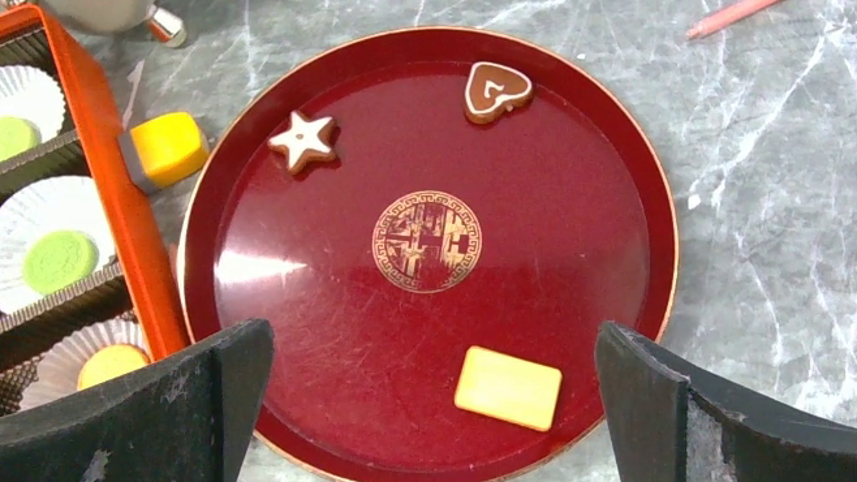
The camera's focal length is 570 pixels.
The breadth of the yellow rectangle at (507, 390) is about 3 centimetres.
From the lens, the star is about 38 centimetres away.
The 3D distance between the yellow rectangle at (507, 390) and the red plate at (534, 190) comes to 13 centimetres.
The span of the yellow rectangle at (507, 390) along its longest direction is 6 centimetres.
